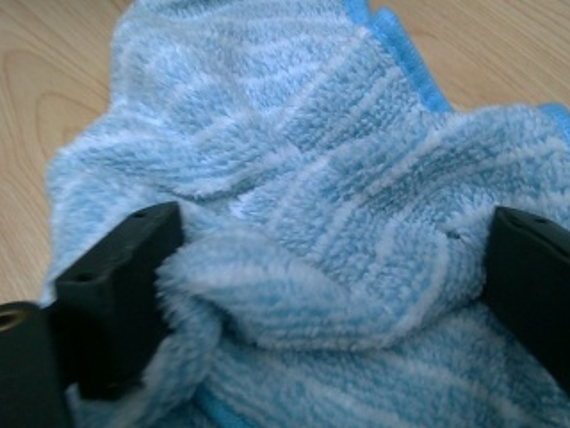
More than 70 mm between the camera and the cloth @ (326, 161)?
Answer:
Yes.
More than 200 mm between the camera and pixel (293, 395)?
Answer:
No.
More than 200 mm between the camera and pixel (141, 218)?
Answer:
No.
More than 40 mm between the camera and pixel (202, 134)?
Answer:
Yes.
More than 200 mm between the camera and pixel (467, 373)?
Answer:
No.
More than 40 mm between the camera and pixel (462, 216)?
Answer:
Yes.
